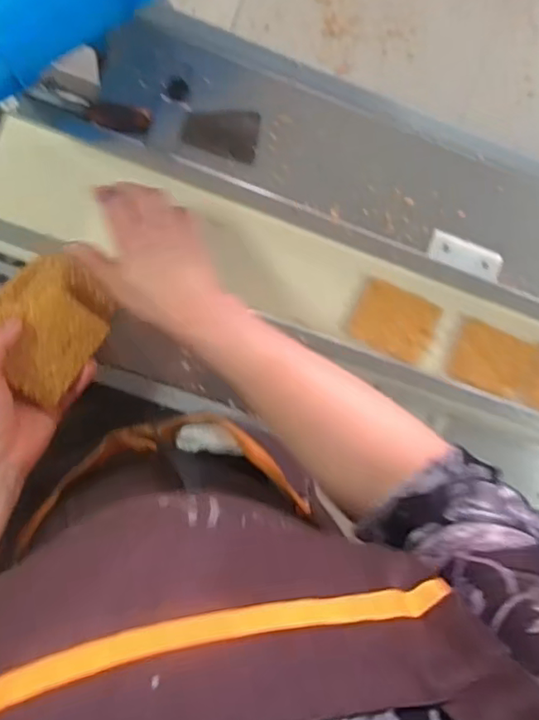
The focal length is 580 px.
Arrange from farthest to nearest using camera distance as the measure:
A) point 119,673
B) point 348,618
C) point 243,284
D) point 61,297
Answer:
point 243,284, point 61,297, point 348,618, point 119,673

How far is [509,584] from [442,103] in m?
1.326

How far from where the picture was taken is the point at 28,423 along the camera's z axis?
46.7 cm

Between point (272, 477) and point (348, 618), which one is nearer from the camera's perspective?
point (348, 618)

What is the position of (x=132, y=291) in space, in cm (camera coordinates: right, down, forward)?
(-11.4, -5.8, 46.4)

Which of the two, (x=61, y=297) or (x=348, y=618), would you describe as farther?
(x=61, y=297)

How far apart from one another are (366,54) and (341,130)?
85.7cm

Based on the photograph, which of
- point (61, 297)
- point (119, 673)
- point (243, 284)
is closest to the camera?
point (119, 673)

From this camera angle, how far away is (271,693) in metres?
0.228

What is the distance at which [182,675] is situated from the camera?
0.225m

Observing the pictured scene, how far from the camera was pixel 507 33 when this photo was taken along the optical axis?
135.7cm

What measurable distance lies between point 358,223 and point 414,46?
94.2 cm

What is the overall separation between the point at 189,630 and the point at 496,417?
0.537m

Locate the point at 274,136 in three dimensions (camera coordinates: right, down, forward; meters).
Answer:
(0.004, -0.237, 0.594)

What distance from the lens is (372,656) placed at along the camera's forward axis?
0.246 meters

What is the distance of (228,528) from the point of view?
1.104 ft

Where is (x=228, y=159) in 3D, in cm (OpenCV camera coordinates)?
(-4.4, -20.9, 58.1)

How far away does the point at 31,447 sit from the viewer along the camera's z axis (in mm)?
464

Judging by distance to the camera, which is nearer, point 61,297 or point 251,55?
point 61,297

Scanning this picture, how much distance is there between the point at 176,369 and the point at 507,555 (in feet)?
1.198

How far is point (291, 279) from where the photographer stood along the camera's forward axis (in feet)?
2.031

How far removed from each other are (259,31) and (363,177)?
0.864 m

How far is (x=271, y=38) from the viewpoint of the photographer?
4.188ft
